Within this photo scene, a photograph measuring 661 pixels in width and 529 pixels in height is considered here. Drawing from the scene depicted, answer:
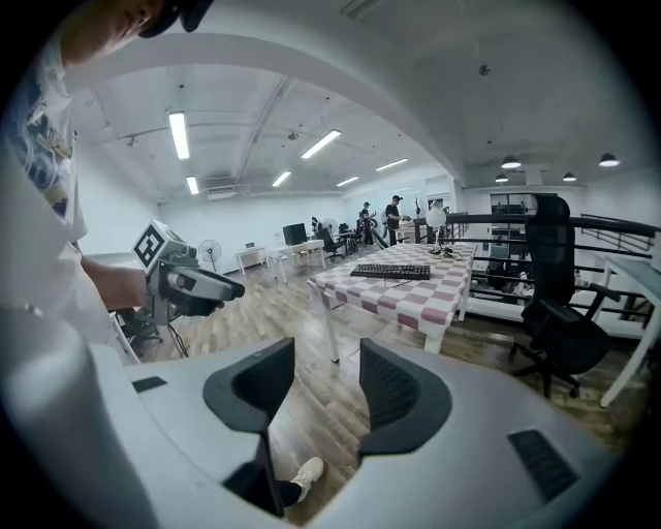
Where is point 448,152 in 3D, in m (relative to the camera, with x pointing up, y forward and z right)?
(2.286, 2.356, 2.463)

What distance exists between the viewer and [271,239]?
6.257 m

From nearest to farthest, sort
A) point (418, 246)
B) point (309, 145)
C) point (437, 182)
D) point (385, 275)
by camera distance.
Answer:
point (385, 275)
point (418, 246)
point (309, 145)
point (437, 182)

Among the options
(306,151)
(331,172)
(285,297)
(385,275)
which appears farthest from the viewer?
(331,172)

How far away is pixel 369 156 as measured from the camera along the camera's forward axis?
565.5 centimetres

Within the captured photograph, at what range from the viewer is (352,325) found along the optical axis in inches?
66.22

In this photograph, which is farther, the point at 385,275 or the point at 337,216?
the point at 337,216

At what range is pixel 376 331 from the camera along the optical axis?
59.82 inches

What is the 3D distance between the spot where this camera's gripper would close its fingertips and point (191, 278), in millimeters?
209

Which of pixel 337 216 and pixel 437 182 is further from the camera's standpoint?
pixel 337 216

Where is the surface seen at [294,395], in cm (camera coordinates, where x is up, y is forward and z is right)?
(-96.9, 93.4, -25.2)

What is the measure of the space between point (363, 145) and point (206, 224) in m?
6.277

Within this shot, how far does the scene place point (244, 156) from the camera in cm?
356.1

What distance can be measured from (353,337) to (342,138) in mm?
5362

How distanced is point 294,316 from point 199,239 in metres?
5.113

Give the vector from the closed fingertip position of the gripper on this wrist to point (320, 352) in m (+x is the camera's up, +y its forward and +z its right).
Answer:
(-0.787, 1.240, -0.074)

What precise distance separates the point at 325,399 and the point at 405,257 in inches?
46.35

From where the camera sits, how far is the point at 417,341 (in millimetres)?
1243

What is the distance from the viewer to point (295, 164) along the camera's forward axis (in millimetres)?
5417

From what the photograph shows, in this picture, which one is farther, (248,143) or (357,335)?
(248,143)

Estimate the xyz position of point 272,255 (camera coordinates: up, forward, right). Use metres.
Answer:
(0.176, 3.600, -1.361)

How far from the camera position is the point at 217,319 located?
216.7 centimetres

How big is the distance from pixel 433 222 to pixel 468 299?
1245 millimetres

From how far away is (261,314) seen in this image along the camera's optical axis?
7.246 ft

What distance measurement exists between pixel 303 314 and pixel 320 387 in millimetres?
1152

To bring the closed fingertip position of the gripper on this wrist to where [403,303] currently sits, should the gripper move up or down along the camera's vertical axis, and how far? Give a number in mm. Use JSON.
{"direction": "down", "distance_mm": 102}

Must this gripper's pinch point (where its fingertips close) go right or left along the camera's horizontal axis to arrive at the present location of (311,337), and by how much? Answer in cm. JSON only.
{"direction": "left", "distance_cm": 18.5}
